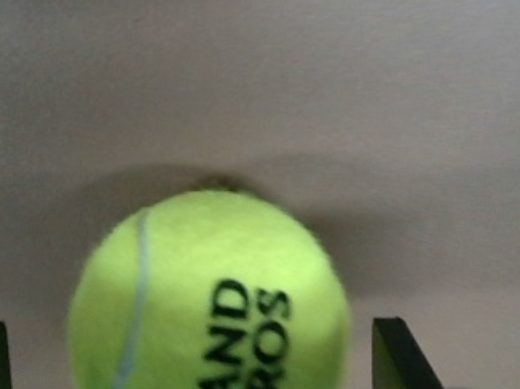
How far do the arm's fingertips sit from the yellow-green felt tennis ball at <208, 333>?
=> My estimate: 4.3 cm.
